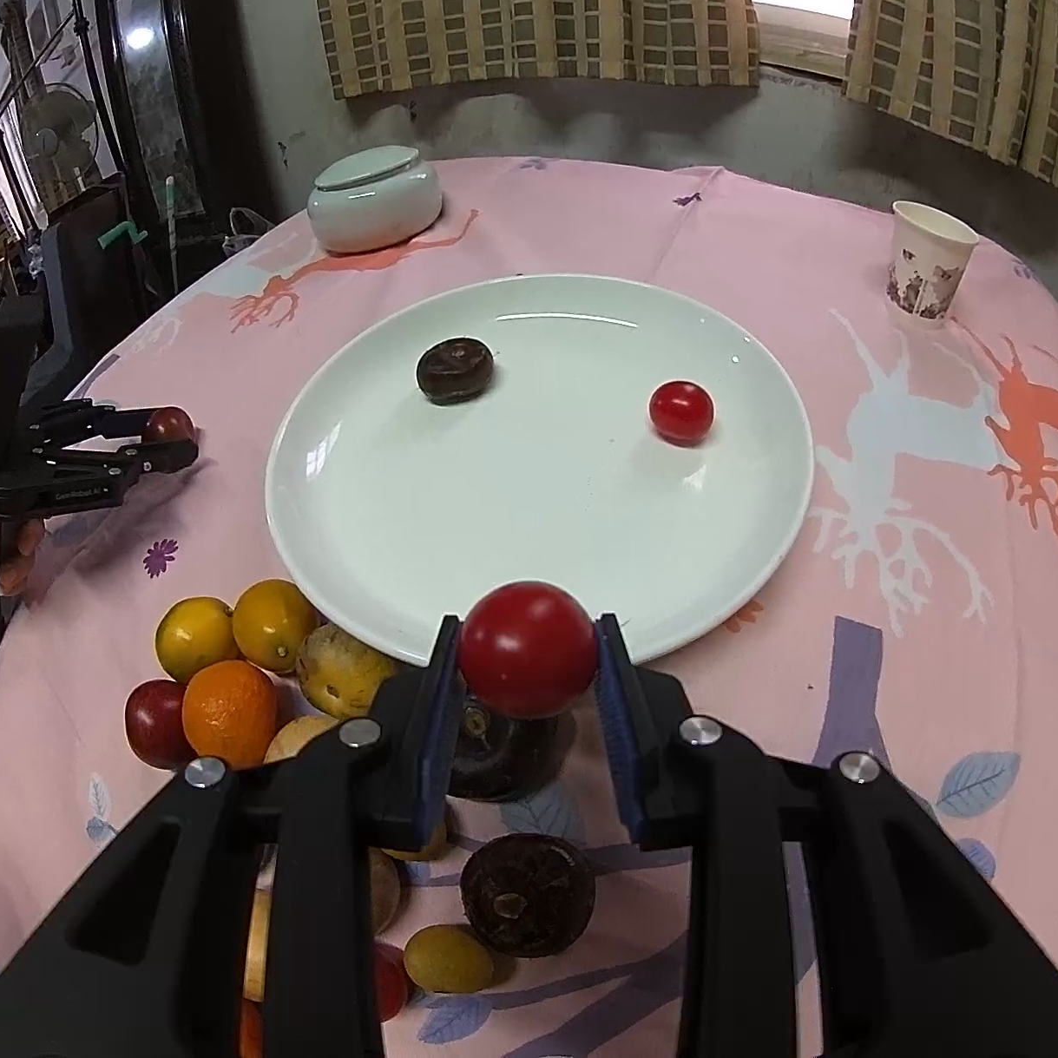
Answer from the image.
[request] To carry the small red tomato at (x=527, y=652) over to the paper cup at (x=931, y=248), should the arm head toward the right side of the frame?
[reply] yes
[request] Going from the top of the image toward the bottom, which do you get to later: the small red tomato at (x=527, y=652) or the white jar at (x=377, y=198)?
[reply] the small red tomato
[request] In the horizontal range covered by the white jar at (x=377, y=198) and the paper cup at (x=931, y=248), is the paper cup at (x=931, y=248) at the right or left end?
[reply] right
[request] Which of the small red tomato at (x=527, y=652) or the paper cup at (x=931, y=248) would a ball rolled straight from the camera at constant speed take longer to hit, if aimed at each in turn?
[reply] the paper cup
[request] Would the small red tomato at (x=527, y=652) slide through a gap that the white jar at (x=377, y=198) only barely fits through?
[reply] yes
